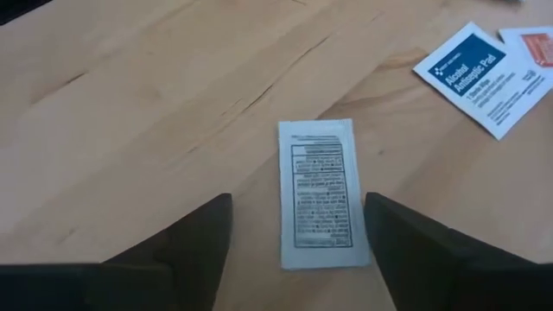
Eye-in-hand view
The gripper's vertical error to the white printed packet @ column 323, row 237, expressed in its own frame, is 0.011m down.
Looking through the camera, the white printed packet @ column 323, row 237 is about 0.107m away.
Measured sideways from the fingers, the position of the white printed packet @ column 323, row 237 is 0.009m right.
